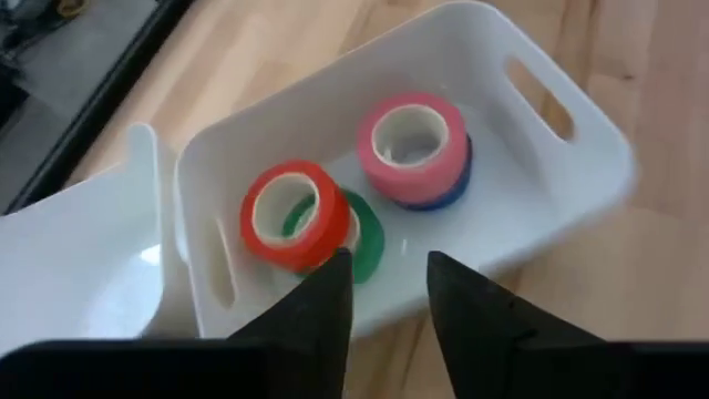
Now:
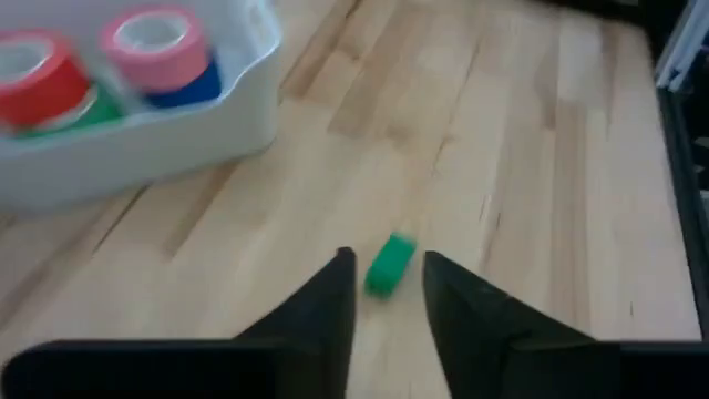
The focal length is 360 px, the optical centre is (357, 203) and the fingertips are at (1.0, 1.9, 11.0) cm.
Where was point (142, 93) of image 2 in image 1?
[400, 205]
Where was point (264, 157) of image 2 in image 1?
[549, 256]
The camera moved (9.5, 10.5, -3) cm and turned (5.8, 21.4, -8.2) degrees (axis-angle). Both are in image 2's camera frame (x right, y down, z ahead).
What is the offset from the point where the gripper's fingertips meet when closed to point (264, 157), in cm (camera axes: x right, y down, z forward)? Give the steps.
Same point in image 1: (549, 256)
Lens distortion: small
Without the rotation = (549, 256) rotated by (-5.8, -21.4, 8.2) degrees = (391, 302)
Disparity in y = 302 - 157 = 145 px
Pixels from centre = 302 - 203 = 99 px
Depth = (focal length * move down - pixels from centre * move ahead) / disparity = (360 * 10.5 - 99 * (-3)) / 145 = (3780 - (-297)) / 145 = 4077 / 145 = 28.1 cm
Right of the camera = (x - centre x) * depth / focal length = (264 - 357) * 28.1 / 360 = -7.3 cm
Down from the camera = (y - centre y) * depth / focal length = (157 - 203) * 28.1 / 360 = -3.6 cm
From the fingertips = (right, down, depth) - fingertips = (-7.3, -3.6, 28.1) - (1.0, 1.9, 11.0) = (-8.3, -5.5, 17.1) cm
Between the fingers? no
